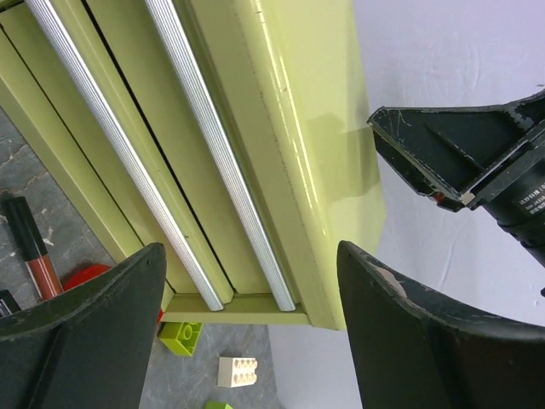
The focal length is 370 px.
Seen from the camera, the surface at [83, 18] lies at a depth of 18.3 cm.
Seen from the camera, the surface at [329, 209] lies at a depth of 22.3 cm.
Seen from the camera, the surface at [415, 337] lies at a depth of 7.8 cm.
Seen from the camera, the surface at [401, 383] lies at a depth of 8.6 cm.
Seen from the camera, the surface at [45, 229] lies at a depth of 23.7 cm.
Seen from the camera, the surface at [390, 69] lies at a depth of 52.3 cm.
